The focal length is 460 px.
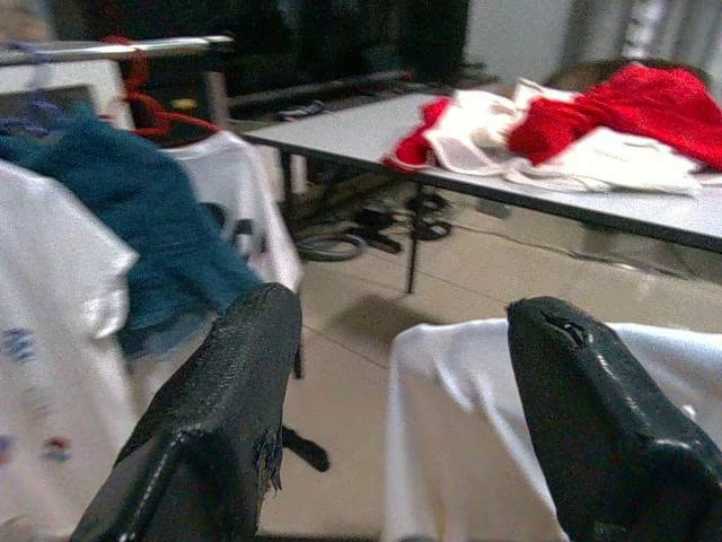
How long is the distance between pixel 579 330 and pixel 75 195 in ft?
2.314

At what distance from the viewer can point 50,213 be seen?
55.8 centimetres

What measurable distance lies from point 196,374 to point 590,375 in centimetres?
6.0

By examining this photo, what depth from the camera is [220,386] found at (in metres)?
0.064

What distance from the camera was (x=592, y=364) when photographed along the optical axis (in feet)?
0.237

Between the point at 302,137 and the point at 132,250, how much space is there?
1.397 feet

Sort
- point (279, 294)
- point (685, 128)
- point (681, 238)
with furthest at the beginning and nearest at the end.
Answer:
point (685, 128), point (681, 238), point (279, 294)

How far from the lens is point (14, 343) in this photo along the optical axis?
0.610m

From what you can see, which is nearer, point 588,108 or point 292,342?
point 292,342

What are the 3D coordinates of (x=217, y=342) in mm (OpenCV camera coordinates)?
(-24, 11, 73)

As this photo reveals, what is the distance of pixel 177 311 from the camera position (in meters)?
0.693

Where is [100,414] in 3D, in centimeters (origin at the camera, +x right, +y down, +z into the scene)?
(-40.1, 21.4, 68.4)

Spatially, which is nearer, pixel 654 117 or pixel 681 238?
pixel 681 238

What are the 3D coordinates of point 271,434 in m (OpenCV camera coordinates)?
(-0.016, 0.027, 0.076)

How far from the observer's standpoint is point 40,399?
25.82 inches

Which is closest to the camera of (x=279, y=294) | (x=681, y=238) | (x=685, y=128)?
(x=279, y=294)

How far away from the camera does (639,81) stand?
0.727 metres

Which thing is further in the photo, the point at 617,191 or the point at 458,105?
the point at 458,105

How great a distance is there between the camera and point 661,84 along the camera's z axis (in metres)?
0.713

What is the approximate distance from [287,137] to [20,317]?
563mm

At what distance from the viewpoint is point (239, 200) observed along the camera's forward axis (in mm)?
784

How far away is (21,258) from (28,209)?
2.45 inches

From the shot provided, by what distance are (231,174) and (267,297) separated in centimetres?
72.5
